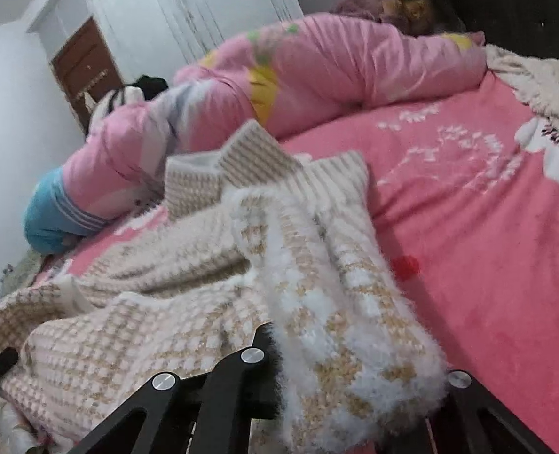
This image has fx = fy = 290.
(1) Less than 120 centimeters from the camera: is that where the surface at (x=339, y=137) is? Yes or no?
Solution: Yes.
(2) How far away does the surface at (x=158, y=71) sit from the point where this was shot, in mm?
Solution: Approx. 2119 millimeters.
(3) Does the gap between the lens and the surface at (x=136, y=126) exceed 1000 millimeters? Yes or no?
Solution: No.
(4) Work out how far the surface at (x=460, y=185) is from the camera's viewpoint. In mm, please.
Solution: Approx. 267 millimeters.
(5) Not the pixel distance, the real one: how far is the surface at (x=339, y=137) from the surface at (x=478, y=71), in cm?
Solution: Approx. 37.4 centimeters.
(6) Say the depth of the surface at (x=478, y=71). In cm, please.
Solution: Approx. 46.1 centimeters.
